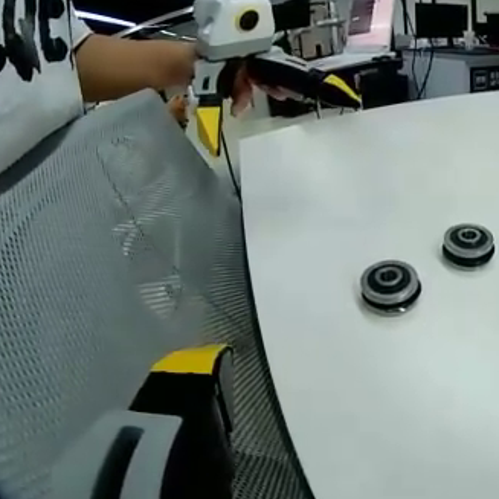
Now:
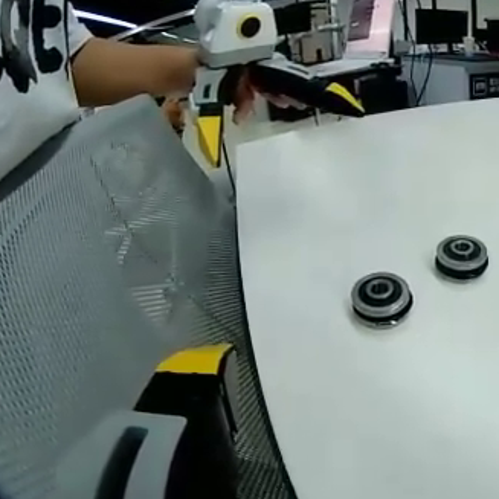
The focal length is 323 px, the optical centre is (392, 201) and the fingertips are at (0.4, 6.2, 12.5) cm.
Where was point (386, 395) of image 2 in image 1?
[396, 383]
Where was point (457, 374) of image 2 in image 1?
[465, 361]
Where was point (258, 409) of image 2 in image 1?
[266, 402]
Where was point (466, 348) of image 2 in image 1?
[473, 335]
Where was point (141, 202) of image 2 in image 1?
[146, 197]
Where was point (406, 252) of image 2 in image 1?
[413, 240]
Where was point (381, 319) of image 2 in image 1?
[389, 307]
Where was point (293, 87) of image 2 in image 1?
[291, 80]
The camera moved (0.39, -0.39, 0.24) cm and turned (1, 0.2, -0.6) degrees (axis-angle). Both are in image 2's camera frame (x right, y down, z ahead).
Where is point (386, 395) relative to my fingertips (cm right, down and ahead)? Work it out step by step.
Same point in image 1: (396, 383)
Lens distortion: too large to triangulate
Depth: about 16.8 cm
Right of the camera: about -0.3 cm
Down from the camera: about 11.6 cm
From the fingertips = (right, down, depth) - fingertips = (-0.3, 11.6, 16.8) - (0.4, 6.2, 12.5) = (-0.7, 5.4, 4.3) cm
Would the fingertips close on that exact spot? no
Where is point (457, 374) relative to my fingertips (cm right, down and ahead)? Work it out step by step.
Same point in image 1: (465, 361)
Lens distortion: too large to triangulate
Depth: about 17.7 cm
Right of the camera: about 4.0 cm
Down from the camera: about 10.8 cm
From the fingertips = (right, down, depth) - fingertips = (4.0, 10.8, 17.7) - (0.4, 6.2, 12.5) = (3.6, 4.6, 5.2) cm
Would the fingertips close on that exact spot? no
